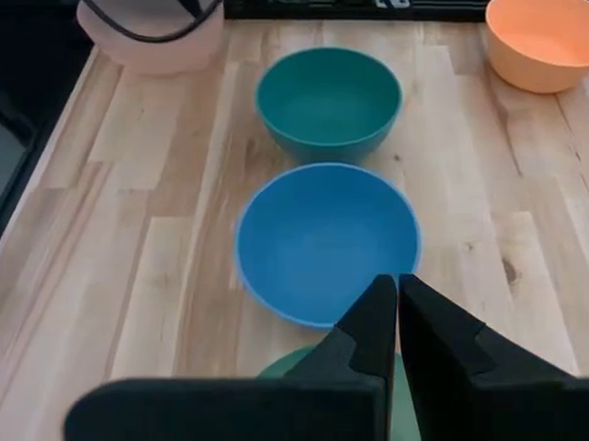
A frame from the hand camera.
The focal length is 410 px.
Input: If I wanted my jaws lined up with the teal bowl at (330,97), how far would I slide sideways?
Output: left: 4.0 centimeters
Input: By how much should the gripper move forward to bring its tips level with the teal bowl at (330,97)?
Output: 40.5 centimeters
